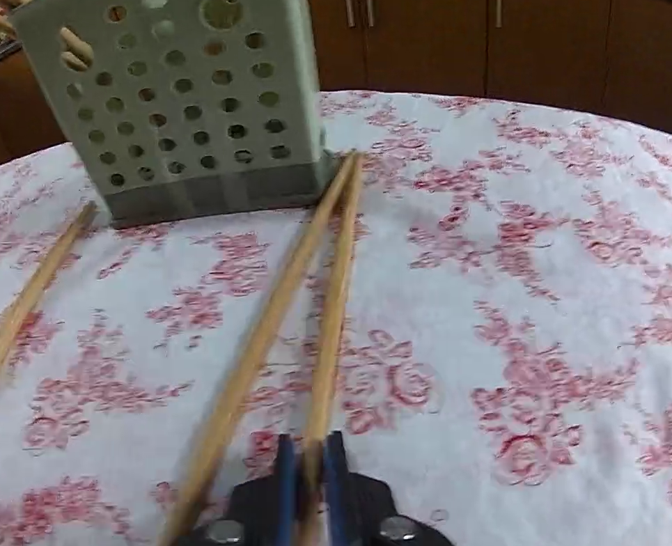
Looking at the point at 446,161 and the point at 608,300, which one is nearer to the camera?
the point at 608,300

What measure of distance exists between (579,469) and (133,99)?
0.232 meters

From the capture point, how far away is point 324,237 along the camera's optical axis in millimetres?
196

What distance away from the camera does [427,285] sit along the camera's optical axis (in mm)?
171

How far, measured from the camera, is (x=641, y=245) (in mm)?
184

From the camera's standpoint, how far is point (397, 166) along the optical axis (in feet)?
0.784

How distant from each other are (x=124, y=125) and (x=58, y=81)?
0.043 m

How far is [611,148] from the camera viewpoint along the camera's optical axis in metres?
0.258

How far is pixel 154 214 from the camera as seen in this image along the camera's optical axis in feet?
0.732

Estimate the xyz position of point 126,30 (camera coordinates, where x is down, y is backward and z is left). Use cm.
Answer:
(-10.7, -14.5, 8.5)

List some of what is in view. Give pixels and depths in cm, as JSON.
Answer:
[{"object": "pale green perforated utensil holder", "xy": [187, 99], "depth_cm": 17.5}, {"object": "floral tablecloth", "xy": [591, 308], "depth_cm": 15.7}]

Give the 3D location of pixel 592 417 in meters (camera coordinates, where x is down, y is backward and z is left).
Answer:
(0.046, -0.122, -0.090)

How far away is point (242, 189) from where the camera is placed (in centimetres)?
21.2

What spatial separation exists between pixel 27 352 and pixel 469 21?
1350mm

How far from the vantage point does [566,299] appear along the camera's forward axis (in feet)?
0.529

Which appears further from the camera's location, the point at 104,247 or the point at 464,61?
the point at 464,61

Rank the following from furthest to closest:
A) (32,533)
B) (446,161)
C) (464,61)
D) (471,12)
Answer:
(464,61) > (471,12) > (446,161) > (32,533)

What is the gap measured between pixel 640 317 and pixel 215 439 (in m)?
0.178
